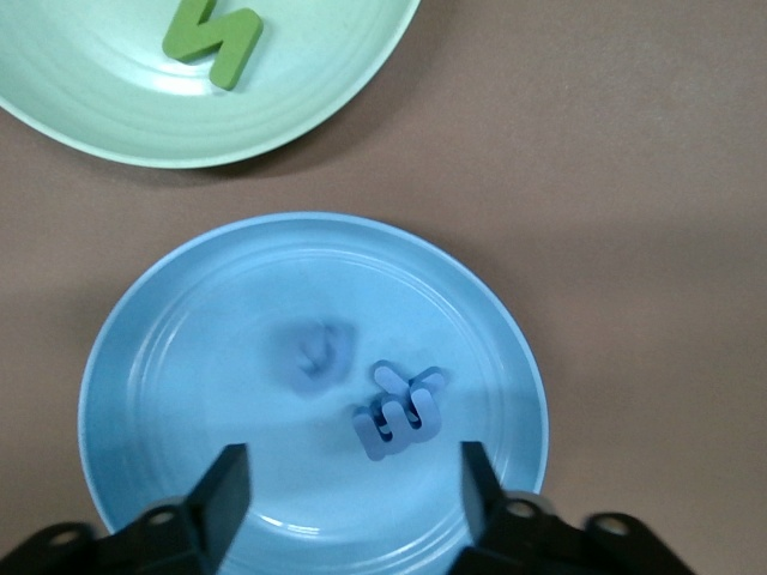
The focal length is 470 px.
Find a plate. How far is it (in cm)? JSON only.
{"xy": [185, 380], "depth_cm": 21.6}
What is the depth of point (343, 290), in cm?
21.0
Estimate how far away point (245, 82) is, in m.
0.20
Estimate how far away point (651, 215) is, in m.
0.21
